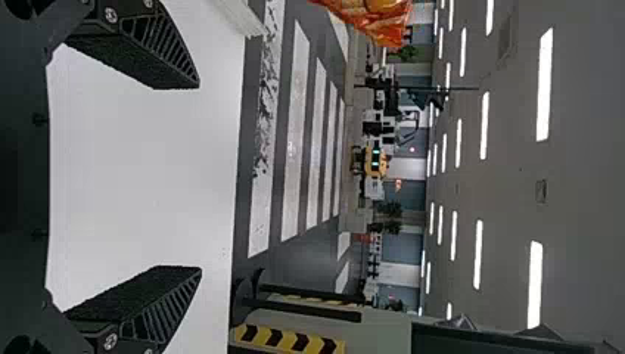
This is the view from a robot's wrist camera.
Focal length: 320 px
Quick check: how far is point (241,170) from point (516,87)?
(A) 599 centimetres (B) 421 centimetres
Answer: B
Quick check: how far is point (333,25) from point (274,71)?
(A) 83 centimetres (B) 501 centimetres (C) 151 centimetres (D) 275 centimetres
Answer: D
Quick check: how far is point (369,270) from point (155,170)?
(A) 2478 centimetres (B) 1313 centimetres
Answer: B
Is point (241,170) more in the foreground than point (369,270)?
(A) Yes (B) No
Answer: A
depth of point (333,25)
(A) 318 centimetres (B) 500 centimetres (C) 203 centimetres
Answer: B
Which of point (274,71) and point (516,87) is the camera farther from?
(A) point (516,87) (B) point (274,71)
Answer: A
depth check: point (565,316) vs point (155,170), which is farther
(A) point (155,170) (B) point (565,316)
Answer: B
